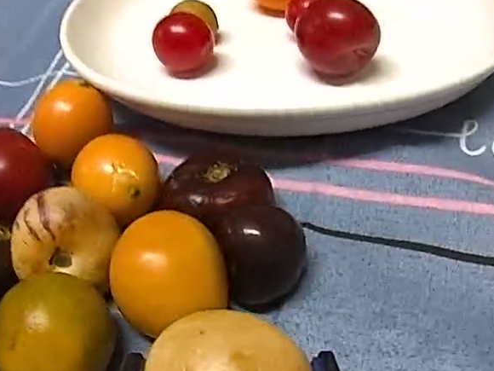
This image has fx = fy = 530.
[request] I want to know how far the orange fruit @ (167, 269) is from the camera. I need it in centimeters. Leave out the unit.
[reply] 14.9
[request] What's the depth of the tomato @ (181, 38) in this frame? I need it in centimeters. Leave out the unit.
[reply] 24.1
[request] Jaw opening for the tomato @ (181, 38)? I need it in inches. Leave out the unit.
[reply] 1.1
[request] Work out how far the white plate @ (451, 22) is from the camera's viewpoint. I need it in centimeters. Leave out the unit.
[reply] 26.3
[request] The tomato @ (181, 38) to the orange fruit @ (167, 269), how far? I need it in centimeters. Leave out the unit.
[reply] 14.0
